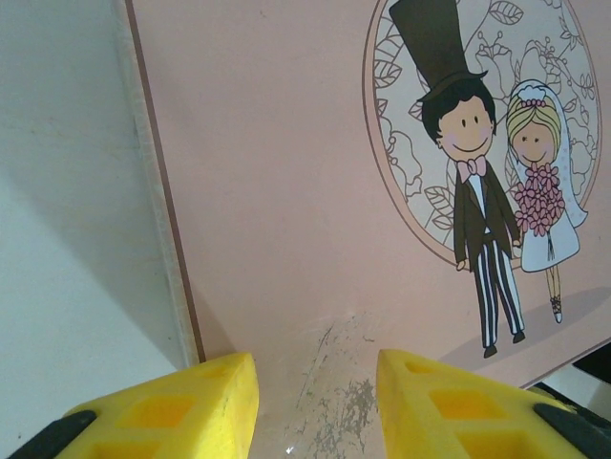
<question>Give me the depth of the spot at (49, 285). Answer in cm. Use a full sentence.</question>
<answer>The spot at (49, 285) is at a depth of 14.9cm.</answer>
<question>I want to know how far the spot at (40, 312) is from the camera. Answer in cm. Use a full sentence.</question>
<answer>In camera coordinates, the spot at (40, 312) has a depth of 14.8cm.</answer>
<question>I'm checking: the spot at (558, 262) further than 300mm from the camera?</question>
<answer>No.</answer>
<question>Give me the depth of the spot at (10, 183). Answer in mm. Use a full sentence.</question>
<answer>The distance from the camera to the spot at (10, 183) is 144mm.</answer>
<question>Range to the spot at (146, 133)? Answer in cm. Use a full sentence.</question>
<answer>Seen from the camera, the spot at (146, 133) lies at a depth of 8.6cm.</answer>
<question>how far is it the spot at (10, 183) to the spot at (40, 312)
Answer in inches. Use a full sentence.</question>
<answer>The distance from the spot at (10, 183) to the spot at (40, 312) is 2.0in.</answer>
